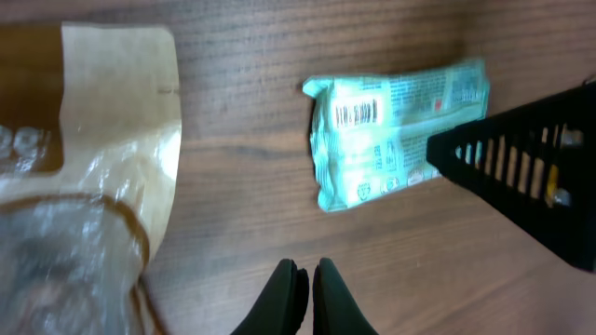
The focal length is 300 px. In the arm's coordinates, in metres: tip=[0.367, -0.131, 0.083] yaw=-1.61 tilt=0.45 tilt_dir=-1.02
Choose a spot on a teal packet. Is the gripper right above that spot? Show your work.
Teal packet: at (379, 114)
Where the gripper would land: (239, 194)
Error right in the image ≈ 0.075 m
Error up in the image ≈ 0.047 m
Image right, in the arm's axes = (cos(yaw), sin(yaw)) = (cos(-1.61), sin(-1.61)) = (-0.039, -0.999)
Image up, in the arm's axes = (-sin(yaw), cos(yaw)) = (0.999, -0.039)
Move = error right · image right + error up · image up = 0.075 · (-0.039, -0.999) + 0.047 · (0.999, -0.039) = (0.044, -0.077) m
Target = tip + move = (0.367, -0.131) + (0.044, -0.077) = (0.411, -0.208) m
Length of the move = √(0.044² + (-0.077)²) = 0.089 m
Lined up (within 0.02 m)? 0.089 ≥ 0.02, so no
